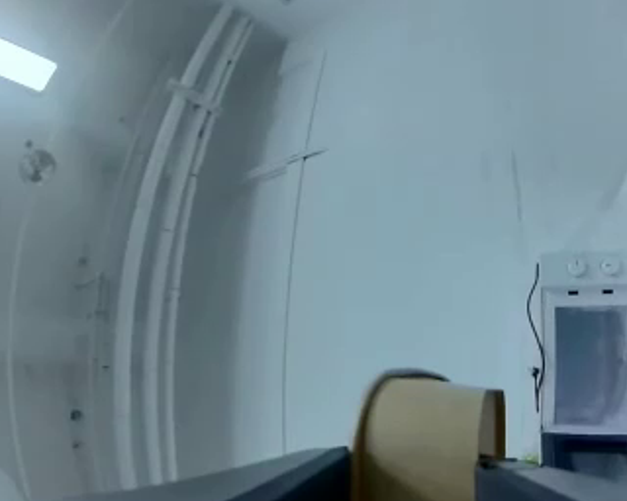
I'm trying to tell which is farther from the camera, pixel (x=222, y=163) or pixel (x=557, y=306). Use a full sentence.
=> Between pixel (x=222, y=163) and pixel (x=557, y=306), the more distant from the lens is pixel (x=222, y=163).
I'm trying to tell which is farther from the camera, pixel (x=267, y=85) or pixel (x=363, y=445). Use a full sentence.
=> Between pixel (x=267, y=85) and pixel (x=363, y=445), the more distant from the lens is pixel (x=267, y=85).
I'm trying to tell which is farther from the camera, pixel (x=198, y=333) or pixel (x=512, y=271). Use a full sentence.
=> Between pixel (x=198, y=333) and pixel (x=512, y=271), the more distant from the lens is pixel (x=198, y=333).
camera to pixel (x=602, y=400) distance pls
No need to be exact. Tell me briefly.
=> By my estimate, pixel (x=602, y=400) is 42 cm from the camera.
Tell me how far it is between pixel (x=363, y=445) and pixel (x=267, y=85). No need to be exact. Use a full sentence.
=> Measured in 3D, the distance from pixel (x=363, y=445) to pixel (x=267, y=85) is 312 cm.
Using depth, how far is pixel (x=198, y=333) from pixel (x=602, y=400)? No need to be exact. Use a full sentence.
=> In the real scene, pixel (x=198, y=333) and pixel (x=602, y=400) are separated by 219 cm, point to point.
